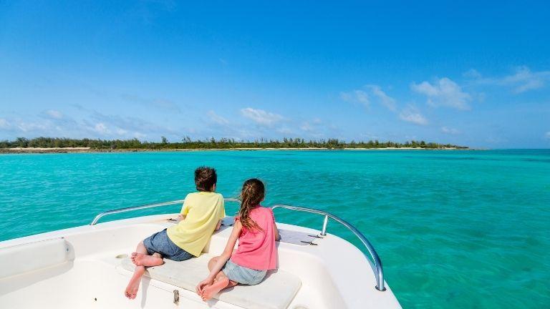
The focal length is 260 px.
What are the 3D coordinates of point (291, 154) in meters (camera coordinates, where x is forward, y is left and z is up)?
(60.22, -3.97, 0.08)

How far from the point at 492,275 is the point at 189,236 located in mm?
4969

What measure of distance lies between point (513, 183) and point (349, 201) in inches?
478

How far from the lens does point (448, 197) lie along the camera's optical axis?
10.3 m

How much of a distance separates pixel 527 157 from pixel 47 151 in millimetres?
113190

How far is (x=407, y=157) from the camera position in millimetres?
46156

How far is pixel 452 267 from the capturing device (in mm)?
4445

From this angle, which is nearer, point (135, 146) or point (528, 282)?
point (528, 282)

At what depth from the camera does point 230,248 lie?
7.24 ft

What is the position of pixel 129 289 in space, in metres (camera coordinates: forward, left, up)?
(2.29, 1.31, -1.21)

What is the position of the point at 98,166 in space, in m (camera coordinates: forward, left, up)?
(26.92, 18.64, -1.25)

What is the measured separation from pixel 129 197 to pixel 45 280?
9.61 m

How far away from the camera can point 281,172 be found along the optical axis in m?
20.4

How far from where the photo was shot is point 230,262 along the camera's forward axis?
220 cm

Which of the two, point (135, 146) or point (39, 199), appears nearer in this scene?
point (39, 199)

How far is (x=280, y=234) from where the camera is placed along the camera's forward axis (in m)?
2.92

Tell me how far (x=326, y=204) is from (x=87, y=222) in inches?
301

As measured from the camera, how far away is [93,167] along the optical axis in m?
25.8

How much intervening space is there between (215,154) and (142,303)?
60818 mm

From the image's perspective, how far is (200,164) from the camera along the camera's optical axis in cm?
3186

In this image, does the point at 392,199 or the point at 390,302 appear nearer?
the point at 390,302

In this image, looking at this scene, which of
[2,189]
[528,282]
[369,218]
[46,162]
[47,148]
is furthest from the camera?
[47,148]

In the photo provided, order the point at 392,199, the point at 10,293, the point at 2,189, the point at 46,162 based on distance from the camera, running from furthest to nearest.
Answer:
the point at 46,162
the point at 2,189
the point at 392,199
the point at 10,293
